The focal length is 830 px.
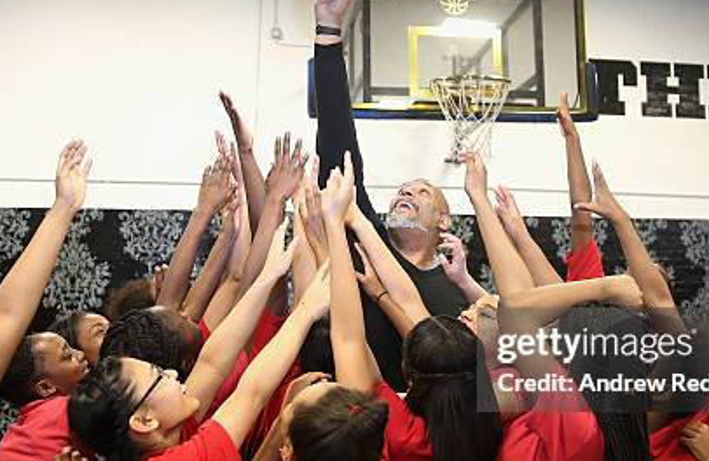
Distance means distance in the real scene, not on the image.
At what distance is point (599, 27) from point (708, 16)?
0.85 meters

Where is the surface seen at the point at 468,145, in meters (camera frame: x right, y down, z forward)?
(0.73, -0.54, 5.31)

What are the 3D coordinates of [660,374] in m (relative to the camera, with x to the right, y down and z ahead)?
(0.80, 0.38, 2.16)

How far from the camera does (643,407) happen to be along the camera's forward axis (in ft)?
6.47

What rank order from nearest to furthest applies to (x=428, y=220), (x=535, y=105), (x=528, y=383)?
1. (x=528, y=383)
2. (x=428, y=220)
3. (x=535, y=105)

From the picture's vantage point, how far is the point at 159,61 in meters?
5.58

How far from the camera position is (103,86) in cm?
552

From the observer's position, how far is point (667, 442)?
7.05 ft

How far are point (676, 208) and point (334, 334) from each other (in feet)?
14.4

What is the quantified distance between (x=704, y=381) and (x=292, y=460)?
1159 mm

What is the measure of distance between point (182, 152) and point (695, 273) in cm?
360

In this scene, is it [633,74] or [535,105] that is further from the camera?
[633,74]

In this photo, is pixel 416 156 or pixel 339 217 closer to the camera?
pixel 339 217

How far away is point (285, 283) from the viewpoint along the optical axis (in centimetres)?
268

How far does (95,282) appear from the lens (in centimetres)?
527

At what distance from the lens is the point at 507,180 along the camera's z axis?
567 cm

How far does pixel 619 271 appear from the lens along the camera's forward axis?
5.63 m

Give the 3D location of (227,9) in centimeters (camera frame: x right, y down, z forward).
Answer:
(-85, -149, 568)

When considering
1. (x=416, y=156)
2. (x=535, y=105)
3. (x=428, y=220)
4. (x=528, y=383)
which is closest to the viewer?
(x=528, y=383)

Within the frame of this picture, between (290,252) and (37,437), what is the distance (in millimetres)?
877

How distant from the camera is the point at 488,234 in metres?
2.66

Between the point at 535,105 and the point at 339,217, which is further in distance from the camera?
the point at 535,105

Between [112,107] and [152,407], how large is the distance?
4.03 m
